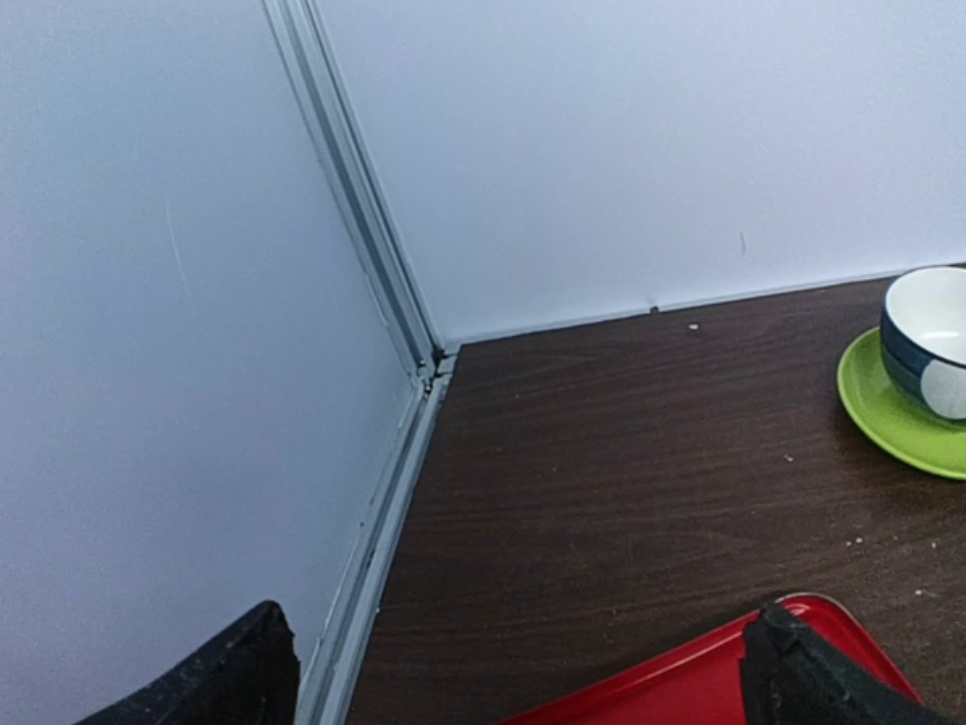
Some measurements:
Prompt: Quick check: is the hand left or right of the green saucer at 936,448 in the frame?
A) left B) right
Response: A

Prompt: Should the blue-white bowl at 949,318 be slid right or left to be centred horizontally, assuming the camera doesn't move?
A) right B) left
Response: B

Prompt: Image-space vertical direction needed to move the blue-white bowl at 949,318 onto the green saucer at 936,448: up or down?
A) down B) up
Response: A

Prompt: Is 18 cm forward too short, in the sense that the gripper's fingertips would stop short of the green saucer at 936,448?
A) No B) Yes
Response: A

